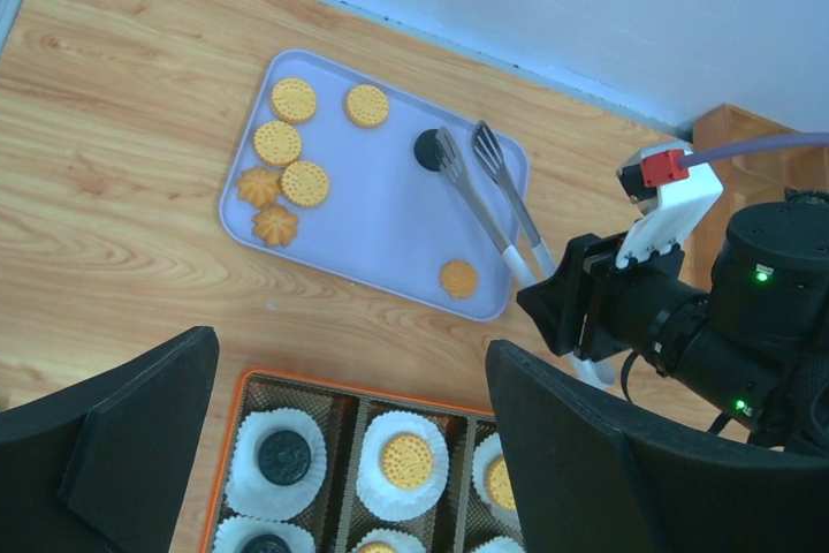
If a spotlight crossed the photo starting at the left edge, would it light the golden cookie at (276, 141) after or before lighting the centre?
before
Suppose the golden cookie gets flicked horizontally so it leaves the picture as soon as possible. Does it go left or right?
left
